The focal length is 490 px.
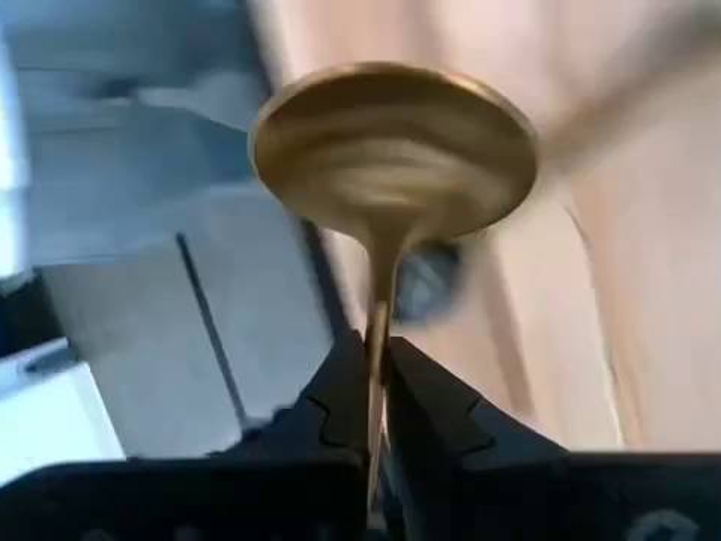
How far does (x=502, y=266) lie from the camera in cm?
21.4

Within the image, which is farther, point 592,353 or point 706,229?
point 592,353

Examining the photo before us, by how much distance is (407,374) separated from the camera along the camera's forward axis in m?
0.084

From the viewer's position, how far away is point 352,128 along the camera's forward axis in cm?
9.1

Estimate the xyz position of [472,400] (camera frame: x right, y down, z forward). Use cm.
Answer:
(1.7, 2.0, 7.4)

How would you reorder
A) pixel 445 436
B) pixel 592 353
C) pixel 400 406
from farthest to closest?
pixel 592 353 > pixel 400 406 > pixel 445 436

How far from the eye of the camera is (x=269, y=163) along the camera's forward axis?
0.096 metres

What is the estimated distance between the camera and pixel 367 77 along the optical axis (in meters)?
0.084

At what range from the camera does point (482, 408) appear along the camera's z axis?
0.072 metres

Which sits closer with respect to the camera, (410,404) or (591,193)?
(410,404)

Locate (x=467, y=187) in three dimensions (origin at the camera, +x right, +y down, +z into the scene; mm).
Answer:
(21, -17, 98)

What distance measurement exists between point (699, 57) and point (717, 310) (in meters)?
0.084

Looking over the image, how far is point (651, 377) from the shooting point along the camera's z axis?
0.630 ft

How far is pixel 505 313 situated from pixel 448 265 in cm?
3.3

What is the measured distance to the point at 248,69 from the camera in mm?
263

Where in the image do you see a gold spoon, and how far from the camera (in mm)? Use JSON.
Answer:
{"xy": [394, 148], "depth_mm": 94}

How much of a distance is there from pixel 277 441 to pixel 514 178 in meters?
0.067

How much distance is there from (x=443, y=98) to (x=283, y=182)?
0.035 metres
